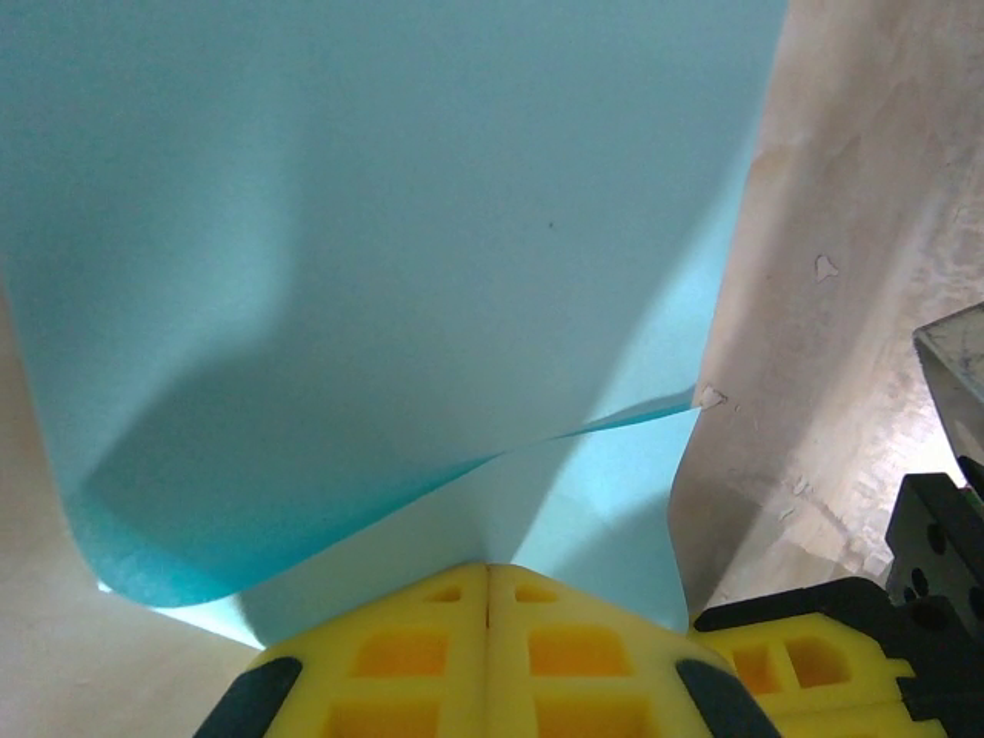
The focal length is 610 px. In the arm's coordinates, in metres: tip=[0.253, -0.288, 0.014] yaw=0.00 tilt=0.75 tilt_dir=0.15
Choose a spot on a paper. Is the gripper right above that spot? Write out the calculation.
Paper: pixel (340, 252)
Where the gripper would land: (478, 588)
Gap right in the image ~ -0.020 m
Gap up in the image ~ 0.055 m
Image right, in the arm's axes = (cos(yaw), sin(yaw)) = (cos(0.00), sin(0.00)) = (1.000, 0.000)
Image up, in the arm's axes = (-sin(yaw), cos(yaw)) = (0.000, 1.000)
Move = gap right * image right + gap up * image up = -0.020 * (1.000, 0.000) + 0.055 * (0.000, 1.000) = (-0.020, 0.055) m
Goal = tip + move = (0.253, -0.288) + (-0.020, 0.055) = (0.233, -0.233) m
Distance to move = sqrt((-0.020)**2 + 0.055**2) = 0.059 m
Lined up (within 0.02 m)? 0.059 >= 0.02, so no
